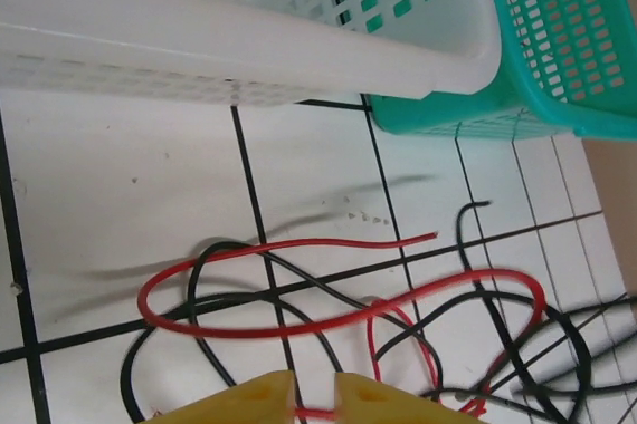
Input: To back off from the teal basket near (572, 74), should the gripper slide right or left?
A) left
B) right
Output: A
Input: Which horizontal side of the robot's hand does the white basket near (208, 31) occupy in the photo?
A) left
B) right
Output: A
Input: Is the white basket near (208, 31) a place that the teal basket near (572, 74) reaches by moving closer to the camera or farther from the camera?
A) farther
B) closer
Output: B
